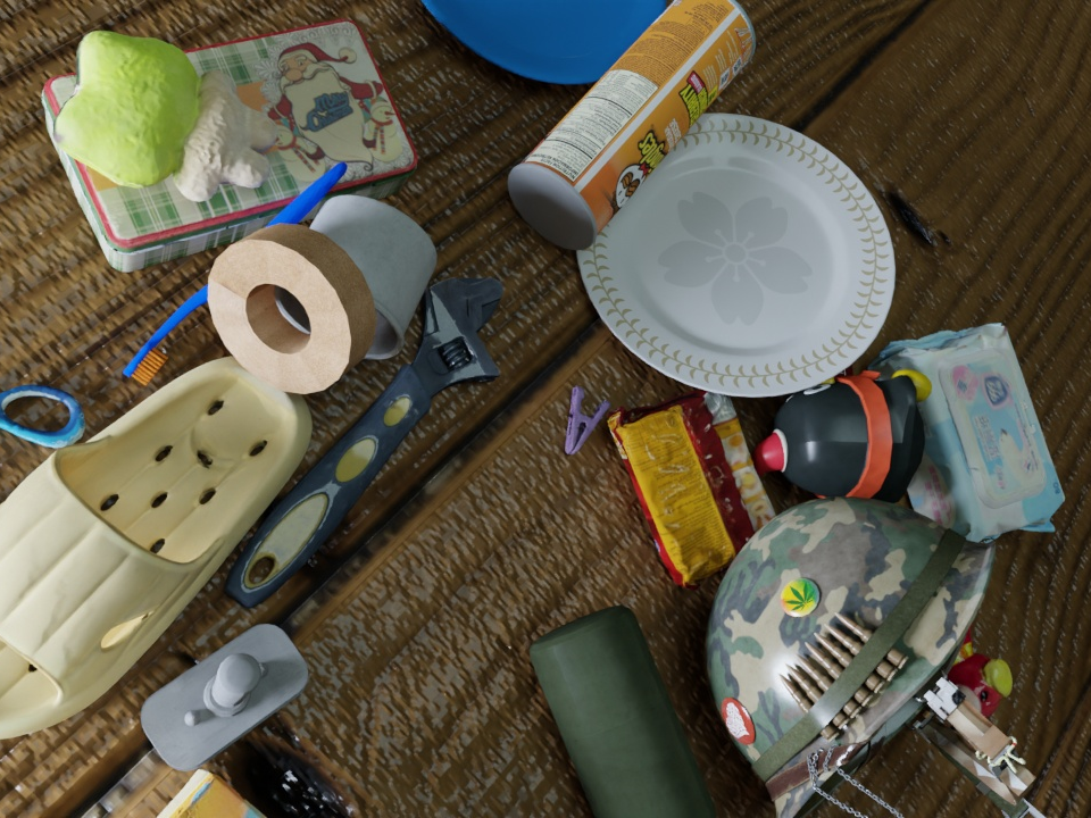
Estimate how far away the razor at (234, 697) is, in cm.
54.0
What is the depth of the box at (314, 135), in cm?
65.8
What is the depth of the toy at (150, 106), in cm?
59.5
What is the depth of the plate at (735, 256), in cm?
78.3
